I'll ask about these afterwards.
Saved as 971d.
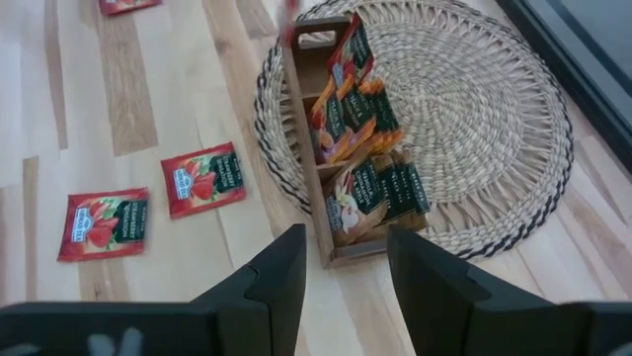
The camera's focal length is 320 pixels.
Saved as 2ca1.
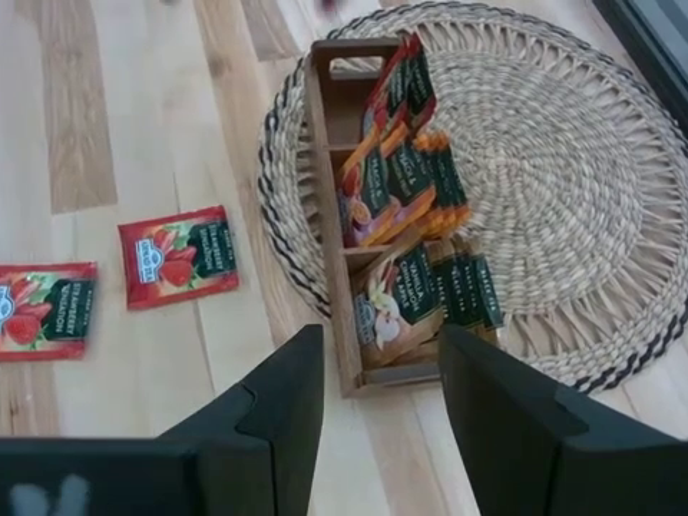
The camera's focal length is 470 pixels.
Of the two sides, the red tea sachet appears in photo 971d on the left.
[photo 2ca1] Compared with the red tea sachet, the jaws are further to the right in the image.
